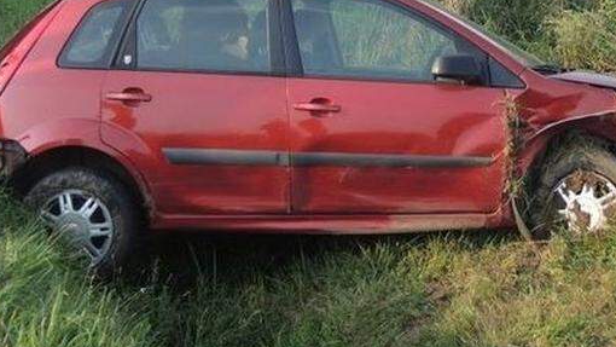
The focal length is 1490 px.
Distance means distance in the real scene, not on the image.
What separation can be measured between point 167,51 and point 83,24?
490 mm

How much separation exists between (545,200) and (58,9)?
2816 mm

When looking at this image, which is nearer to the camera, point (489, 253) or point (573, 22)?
point (489, 253)

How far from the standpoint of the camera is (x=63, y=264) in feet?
23.2

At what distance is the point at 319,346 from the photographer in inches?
290

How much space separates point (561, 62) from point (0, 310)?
5.60 meters

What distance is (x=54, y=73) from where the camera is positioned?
7.86 metres

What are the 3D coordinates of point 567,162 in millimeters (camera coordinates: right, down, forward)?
(1332, -53, 7599)

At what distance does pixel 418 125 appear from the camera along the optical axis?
7.58 m

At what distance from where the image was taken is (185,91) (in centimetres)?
773

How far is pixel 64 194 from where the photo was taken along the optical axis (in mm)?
7782

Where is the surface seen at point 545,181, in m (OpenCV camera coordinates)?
(1.22, 0.05, 7.63)

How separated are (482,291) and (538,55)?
371cm

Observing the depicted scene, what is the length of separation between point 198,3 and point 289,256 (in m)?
1.52

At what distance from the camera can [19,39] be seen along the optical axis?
26.9 ft

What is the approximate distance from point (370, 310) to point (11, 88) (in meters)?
2.20

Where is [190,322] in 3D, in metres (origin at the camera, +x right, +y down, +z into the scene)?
(-0.60, 0.76, 7.80)

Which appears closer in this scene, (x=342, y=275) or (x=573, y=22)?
(x=342, y=275)

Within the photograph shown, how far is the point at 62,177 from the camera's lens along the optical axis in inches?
307

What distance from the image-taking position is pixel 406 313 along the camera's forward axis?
7.51 meters
